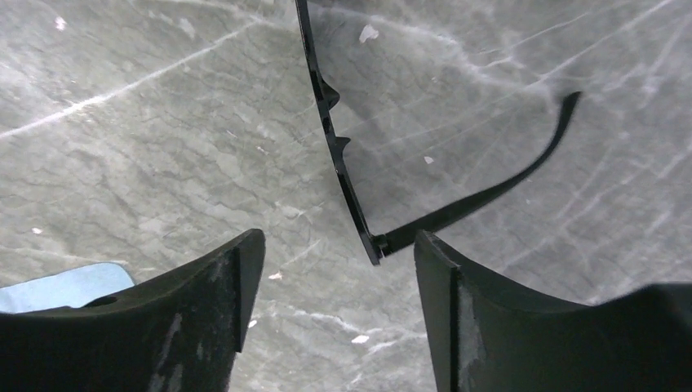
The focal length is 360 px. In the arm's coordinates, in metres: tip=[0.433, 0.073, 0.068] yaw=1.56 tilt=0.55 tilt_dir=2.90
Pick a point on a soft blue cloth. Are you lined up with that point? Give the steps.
Soft blue cloth: at (68, 289)
Going straight down, the gripper lands at: (329, 192)
Error right in the image ≈ -0.153 m
Error up in the image ≈ -0.052 m
Image right, in the arm's axes = (cos(yaw), sin(yaw)) = (cos(1.56), sin(1.56)) = (0.011, 1.000)
Image up, in the arm's axes = (-sin(yaw), cos(yaw)) = (-1.000, 0.011)
Move = error right * image right + error up * image up = -0.153 * (0.011, 1.000) + (-0.052) * (-1.000, 0.011) = (0.050, -0.154) m
New position = tip + move = (0.433, 0.073) + (0.050, -0.154) = (0.483, -0.081) m
Length of the move = sqrt(0.050^2 + (-0.154)^2) = 0.162 m
Lined up (within 0.02 m)? 0.162 >= 0.02, so no
